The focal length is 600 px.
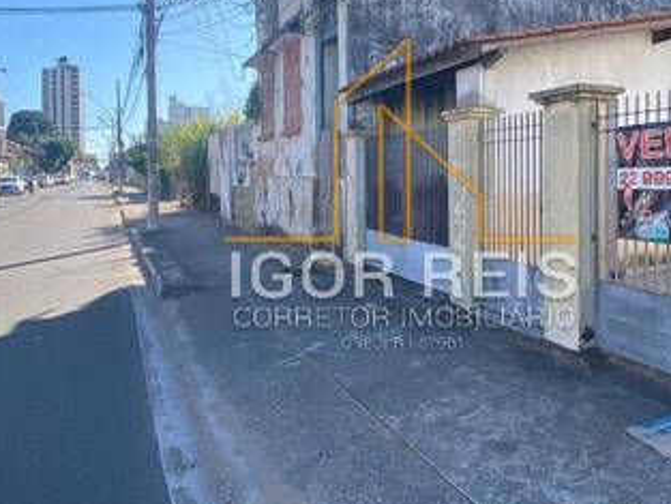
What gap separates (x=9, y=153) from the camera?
2583 inches

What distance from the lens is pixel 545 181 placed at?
5.21 metres

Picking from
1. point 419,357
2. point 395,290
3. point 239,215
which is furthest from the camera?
point 239,215

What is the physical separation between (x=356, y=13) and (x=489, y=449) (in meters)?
8.08

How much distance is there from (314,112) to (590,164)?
7592 mm

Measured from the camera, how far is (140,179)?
48.4 metres

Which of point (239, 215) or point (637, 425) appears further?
point (239, 215)

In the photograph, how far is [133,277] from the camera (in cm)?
1054

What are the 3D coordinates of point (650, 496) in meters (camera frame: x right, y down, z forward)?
(1.65, 1.26, 3.09)

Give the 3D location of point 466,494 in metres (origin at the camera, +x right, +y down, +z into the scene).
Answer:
(0.71, 1.27, 3.27)

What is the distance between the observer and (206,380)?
17.7 ft

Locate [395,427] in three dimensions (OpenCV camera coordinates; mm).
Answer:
(428, 1165, 4163)

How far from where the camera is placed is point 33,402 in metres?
4.85

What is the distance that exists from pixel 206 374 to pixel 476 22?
8.07 m

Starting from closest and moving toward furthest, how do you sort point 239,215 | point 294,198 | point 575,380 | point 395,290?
point 575,380 < point 395,290 < point 294,198 < point 239,215

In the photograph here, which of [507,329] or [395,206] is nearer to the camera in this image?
[507,329]

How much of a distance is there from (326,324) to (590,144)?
3.44m

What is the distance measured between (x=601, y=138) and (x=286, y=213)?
9.66 meters

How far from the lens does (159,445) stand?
165 inches

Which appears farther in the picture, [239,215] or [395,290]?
[239,215]

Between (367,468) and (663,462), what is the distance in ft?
5.62

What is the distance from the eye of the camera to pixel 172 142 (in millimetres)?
29909

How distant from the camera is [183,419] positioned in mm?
4640
